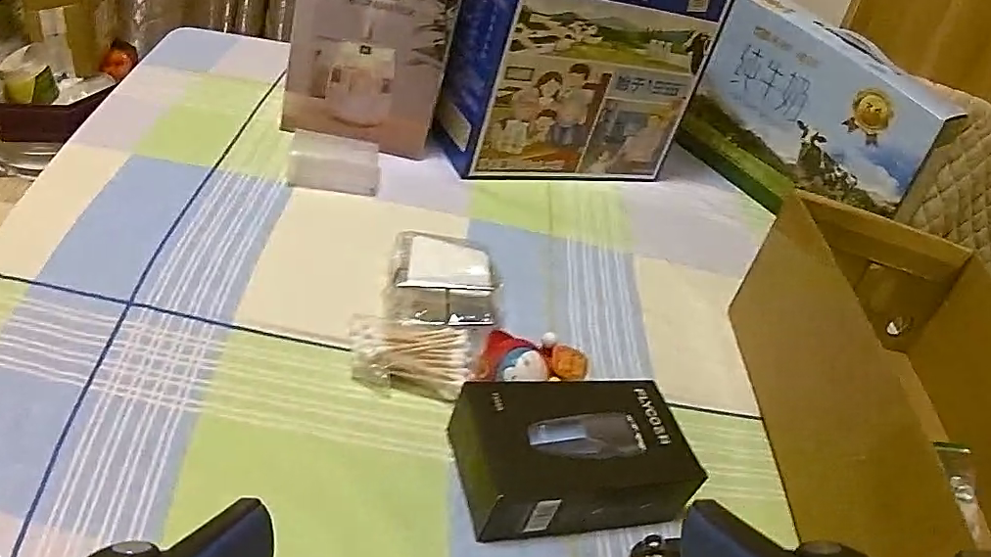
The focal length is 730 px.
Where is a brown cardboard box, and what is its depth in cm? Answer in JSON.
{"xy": [838, 377], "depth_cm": 41.1}
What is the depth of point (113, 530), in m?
0.319
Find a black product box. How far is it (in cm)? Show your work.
Position in the image: (577, 456)
Edges: (456, 464), (686, 442)
Size in the image = sqrt((686 - 456)^2 + (464 - 442)^2) = 231 px
True size: about 13.1 cm
Distance = focal length * true size / size in the image = 730 * 13.1 / 231 = 41.4 cm
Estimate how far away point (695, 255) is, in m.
0.639
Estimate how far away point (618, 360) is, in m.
0.508
